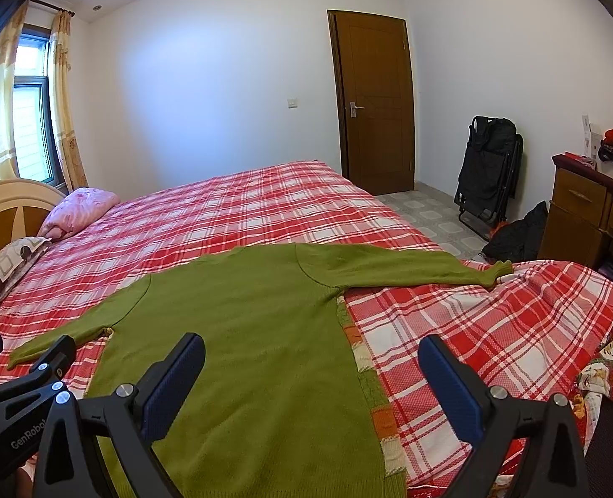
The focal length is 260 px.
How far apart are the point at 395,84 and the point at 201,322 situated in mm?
2824

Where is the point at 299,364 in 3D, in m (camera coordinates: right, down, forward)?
(-0.009, 0.142, 0.298)

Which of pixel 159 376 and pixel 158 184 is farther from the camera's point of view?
pixel 158 184

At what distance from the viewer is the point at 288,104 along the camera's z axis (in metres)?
2.163

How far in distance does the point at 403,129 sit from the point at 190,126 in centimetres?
217.2

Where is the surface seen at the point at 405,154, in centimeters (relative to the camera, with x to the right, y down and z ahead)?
(108.6, -106.2, 258.3)

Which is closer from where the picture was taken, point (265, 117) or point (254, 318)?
point (254, 318)

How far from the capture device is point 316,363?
0.297m

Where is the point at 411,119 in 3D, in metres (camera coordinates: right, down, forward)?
(1.145, -1.439, 2.414)

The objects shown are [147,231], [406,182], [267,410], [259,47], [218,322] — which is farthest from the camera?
[406,182]

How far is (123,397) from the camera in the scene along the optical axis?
0.060m

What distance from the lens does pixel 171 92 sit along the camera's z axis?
1835mm

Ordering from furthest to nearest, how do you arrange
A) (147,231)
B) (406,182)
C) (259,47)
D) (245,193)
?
(406,182) > (259,47) > (245,193) > (147,231)

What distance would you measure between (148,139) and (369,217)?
2.325 metres

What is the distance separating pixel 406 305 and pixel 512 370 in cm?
19.1

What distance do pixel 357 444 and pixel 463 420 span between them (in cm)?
20.2

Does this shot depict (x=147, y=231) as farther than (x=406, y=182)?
No

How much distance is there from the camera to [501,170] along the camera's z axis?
4.471ft

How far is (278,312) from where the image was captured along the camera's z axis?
1.259ft

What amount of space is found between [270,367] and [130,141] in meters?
2.595

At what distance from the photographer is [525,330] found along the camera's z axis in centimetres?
25.2

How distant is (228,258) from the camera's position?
0.541 meters

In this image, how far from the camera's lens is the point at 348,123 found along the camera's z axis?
7.571 feet
